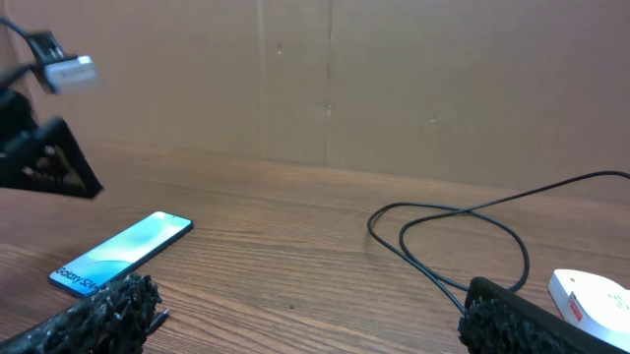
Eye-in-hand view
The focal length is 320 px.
<question>What is the projected distance from the fingertips to the phone at (114, 259) along the approach direction?</question>
<answer>232mm</answer>
<question>In order to align with the phone at (114, 259), should the arm translate left or right?</question>
<answer>Left</answer>
